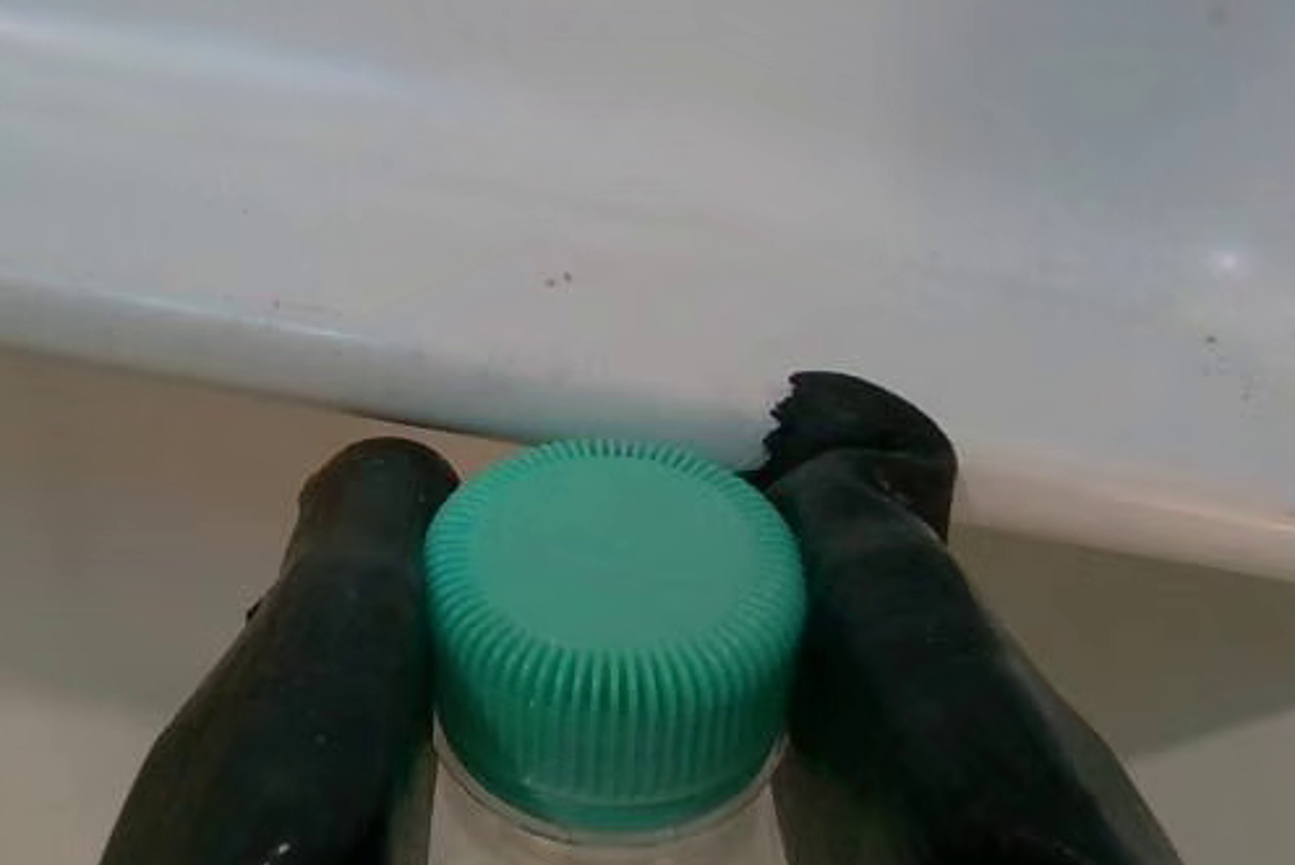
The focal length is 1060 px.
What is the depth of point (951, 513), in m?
0.10
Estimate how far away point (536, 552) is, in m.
0.08
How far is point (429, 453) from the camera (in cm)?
9.4
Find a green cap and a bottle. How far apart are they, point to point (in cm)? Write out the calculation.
Green cap: at (620, 602), depth ≈ 7.6 cm
Bottle: at (609, 806), depth ≈ 7.4 cm
Gap across the image ≈ 1.4 cm
Depth gap = 7.6 - 7.4 = 0.2 cm
Distance = √(gap across the image² + depth gap²) = √(1.4² + 0.2²) = 1.4 cm
